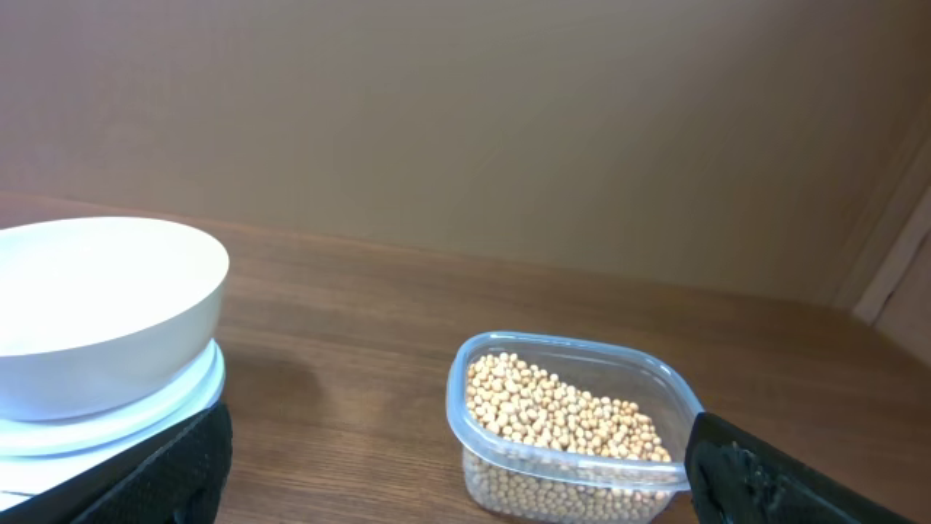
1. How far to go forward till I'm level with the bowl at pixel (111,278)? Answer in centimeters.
24.3
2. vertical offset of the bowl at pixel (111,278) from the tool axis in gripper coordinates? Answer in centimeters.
down by 8.8
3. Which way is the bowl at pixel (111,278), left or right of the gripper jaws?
left
